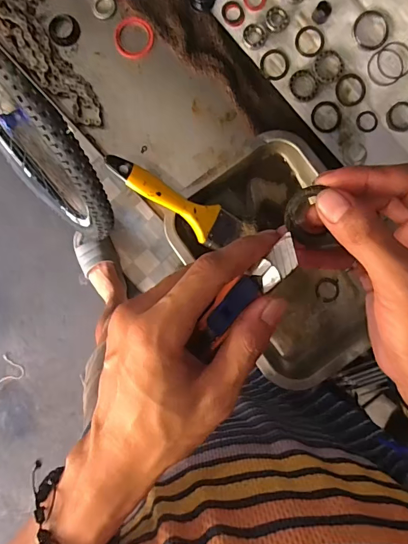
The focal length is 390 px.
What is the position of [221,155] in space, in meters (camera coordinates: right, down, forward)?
(0.021, -0.140, 0.476)

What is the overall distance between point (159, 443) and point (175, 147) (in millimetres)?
356

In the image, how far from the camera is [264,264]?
0.765ft

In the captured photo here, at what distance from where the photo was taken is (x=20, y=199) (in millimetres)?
1326

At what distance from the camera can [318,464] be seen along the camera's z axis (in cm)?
28.8

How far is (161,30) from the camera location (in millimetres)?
460

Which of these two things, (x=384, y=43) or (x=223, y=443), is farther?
(x=384, y=43)

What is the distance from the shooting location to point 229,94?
46.1 cm

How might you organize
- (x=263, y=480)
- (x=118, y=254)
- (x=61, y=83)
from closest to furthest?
(x=263, y=480) → (x=61, y=83) → (x=118, y=254)

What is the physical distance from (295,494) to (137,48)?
0.48 metres

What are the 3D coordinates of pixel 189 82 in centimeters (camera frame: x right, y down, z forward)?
(-1.7, -22.3, 46.6)

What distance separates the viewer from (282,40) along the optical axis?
0.46 m

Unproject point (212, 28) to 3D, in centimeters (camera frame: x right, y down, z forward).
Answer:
(1.0, -28.3, 45.9)

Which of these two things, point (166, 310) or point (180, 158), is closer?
point (166, 310)

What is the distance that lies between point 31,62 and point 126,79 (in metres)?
0.11

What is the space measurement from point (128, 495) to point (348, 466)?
6.41 inches

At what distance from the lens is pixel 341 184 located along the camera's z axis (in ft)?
0.71

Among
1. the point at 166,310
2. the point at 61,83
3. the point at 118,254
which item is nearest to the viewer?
the point at 166,310

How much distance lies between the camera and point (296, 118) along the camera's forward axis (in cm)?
46.9

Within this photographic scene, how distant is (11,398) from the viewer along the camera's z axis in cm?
138.4

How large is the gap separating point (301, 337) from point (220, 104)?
293 millimetres

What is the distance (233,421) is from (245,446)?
43mm

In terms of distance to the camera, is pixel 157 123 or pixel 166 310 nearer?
pixel 166 310
